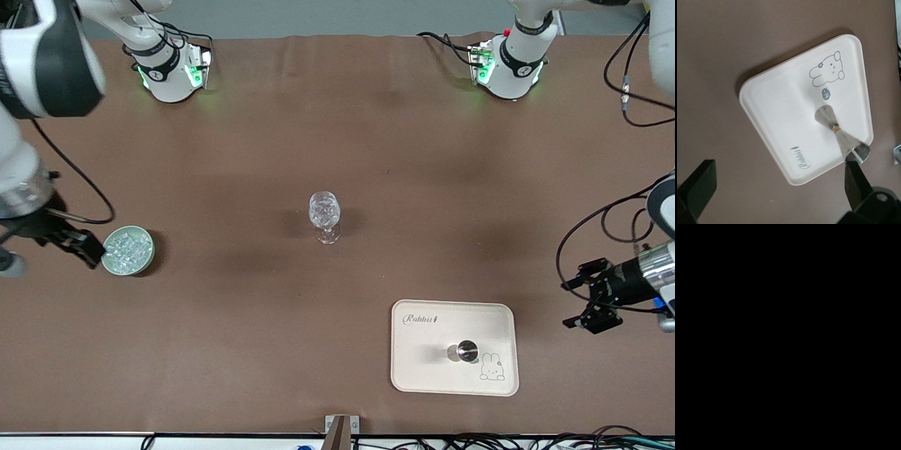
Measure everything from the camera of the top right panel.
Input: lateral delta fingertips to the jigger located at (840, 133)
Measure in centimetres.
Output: 8.9cm right.
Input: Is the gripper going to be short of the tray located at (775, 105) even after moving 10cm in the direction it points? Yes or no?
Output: Yes.
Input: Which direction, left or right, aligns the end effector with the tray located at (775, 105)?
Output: Left.
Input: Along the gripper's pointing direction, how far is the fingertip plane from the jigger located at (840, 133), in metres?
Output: 0.208m.
